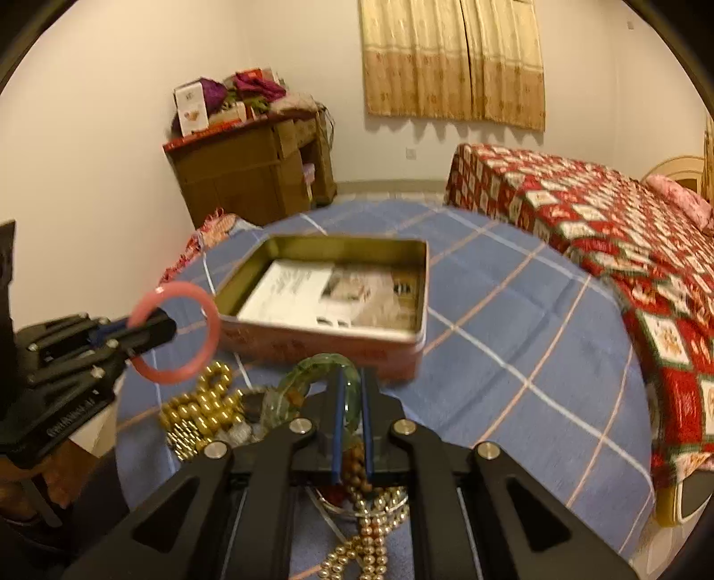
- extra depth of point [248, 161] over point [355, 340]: 0.861 m
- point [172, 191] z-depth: 1.090 m
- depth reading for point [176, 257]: 1.191 m
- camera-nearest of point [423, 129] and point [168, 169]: Point [168, 169]
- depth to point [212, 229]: 1.076 m
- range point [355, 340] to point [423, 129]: 2.252 m
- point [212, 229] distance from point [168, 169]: 0.457 m
